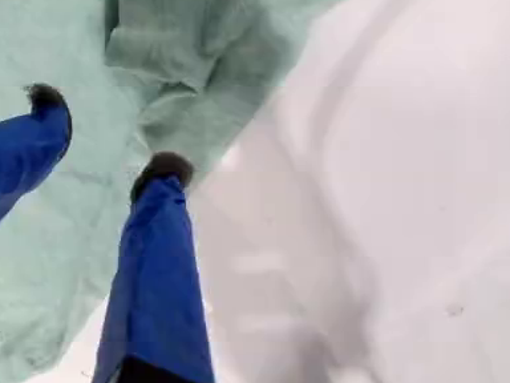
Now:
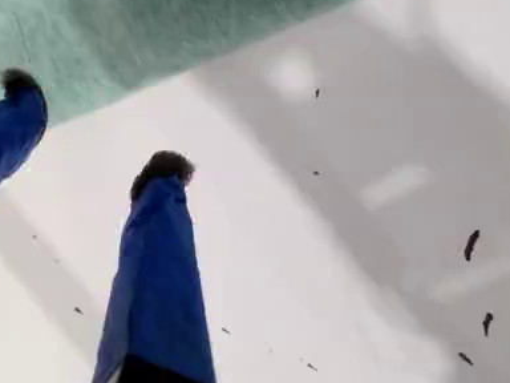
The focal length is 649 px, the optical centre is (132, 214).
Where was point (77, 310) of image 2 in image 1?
out of view
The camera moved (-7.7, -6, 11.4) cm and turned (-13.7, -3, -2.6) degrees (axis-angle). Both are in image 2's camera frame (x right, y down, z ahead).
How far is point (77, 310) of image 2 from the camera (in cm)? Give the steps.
In image 1: out of view, so can't triangulate
Depth ≈ 29.7 cm
